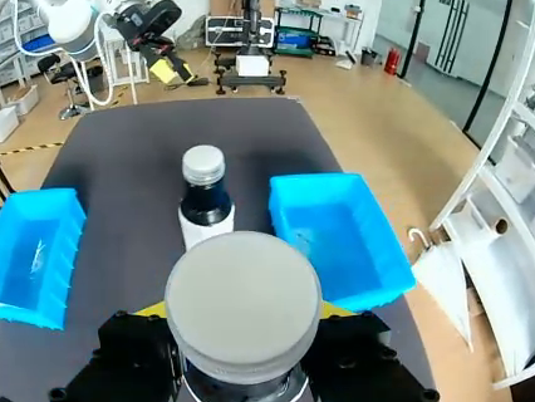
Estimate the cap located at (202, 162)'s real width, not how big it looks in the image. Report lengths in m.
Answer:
About 0.04 m
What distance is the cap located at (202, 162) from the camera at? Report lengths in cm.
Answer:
About 25 cm
